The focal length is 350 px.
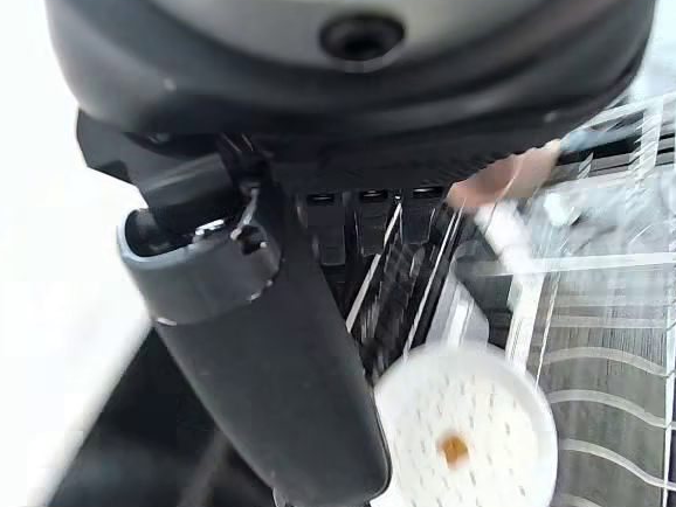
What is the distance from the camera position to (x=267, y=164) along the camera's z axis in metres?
0.063

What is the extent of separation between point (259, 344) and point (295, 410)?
0.82 inches

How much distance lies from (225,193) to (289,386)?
4.0cm

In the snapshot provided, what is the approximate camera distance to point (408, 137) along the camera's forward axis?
61 millimetres

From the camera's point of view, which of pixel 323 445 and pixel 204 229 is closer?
pixel 204 229

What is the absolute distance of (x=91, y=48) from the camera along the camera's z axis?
0.045m

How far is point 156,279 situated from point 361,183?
1.81 inches

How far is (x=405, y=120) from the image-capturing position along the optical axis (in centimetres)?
5.7

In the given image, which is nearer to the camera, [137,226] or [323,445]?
[137,226]

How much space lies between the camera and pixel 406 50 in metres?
0.048

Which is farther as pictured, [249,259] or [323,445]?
[323,445]

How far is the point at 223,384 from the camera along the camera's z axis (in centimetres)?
6.6

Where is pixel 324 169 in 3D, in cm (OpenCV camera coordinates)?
(-0.3, -1.6, 7.1)

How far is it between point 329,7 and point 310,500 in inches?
4.18

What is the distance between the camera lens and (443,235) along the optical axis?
466 mm

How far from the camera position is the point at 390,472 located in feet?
0.325

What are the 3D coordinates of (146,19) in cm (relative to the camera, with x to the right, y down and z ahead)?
(-2.3, -2.8, 4.3)

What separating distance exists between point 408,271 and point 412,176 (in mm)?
366

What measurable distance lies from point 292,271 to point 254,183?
0.66 inches

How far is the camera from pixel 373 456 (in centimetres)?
9.2

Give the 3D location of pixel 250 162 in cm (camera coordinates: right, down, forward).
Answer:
(-1.5, -1.5, 6.0)
